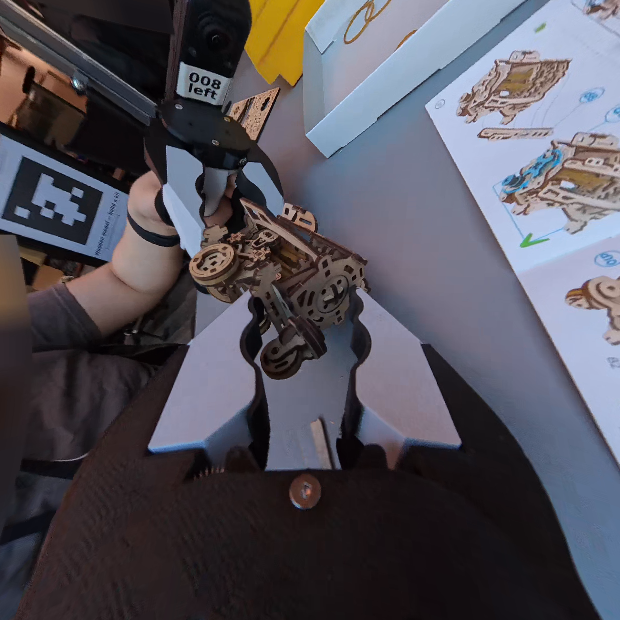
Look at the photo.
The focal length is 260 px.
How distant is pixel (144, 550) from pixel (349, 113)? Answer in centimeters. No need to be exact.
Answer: ~28 cm
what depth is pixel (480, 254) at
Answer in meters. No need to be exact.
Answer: I'd estimate 0.15 m.
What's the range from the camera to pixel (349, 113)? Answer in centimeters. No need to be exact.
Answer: Around 22 cm.
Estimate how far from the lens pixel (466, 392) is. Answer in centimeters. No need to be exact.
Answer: The camera is 7 cm from pixel (466, 392).
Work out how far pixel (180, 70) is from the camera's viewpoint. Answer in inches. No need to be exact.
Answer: 8 in, roughly.
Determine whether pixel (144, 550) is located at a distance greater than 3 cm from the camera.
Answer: yes
